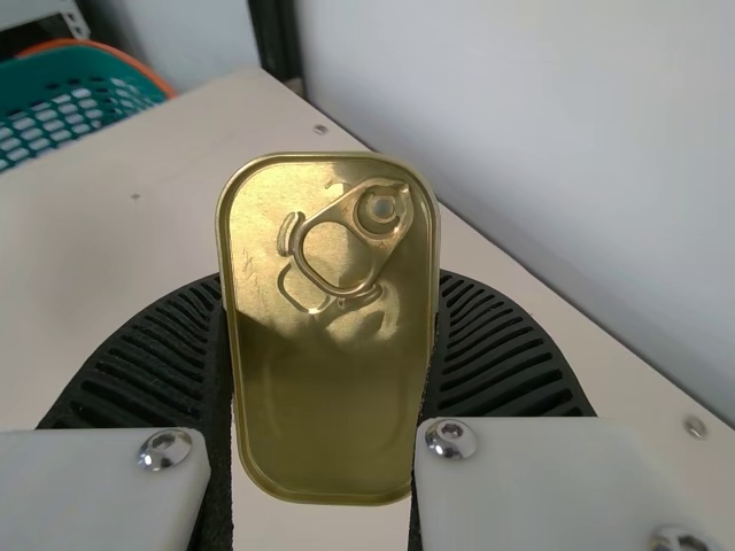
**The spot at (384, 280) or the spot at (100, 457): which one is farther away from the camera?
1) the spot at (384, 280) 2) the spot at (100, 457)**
1) the spot at (384, 280)

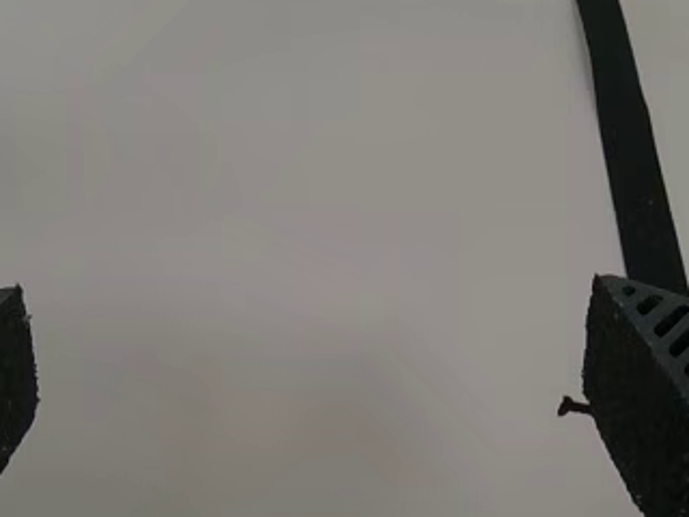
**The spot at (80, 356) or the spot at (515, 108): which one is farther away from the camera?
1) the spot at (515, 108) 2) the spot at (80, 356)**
1) the spot at (515, 108)

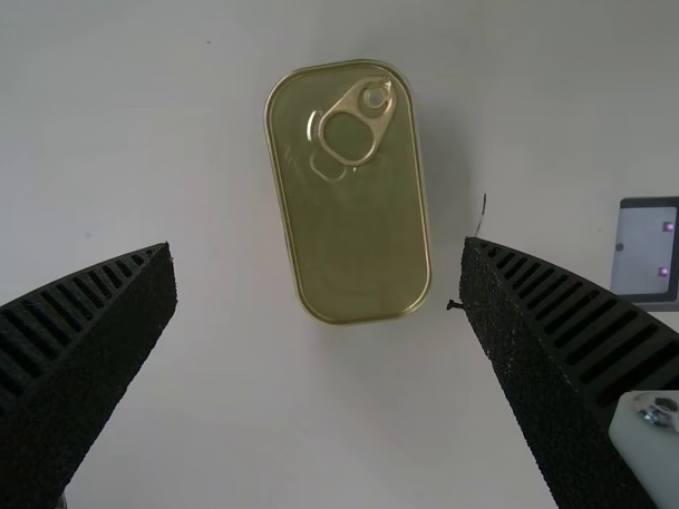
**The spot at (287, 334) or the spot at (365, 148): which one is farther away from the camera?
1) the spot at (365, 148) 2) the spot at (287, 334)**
2) the spot at (287, 334)

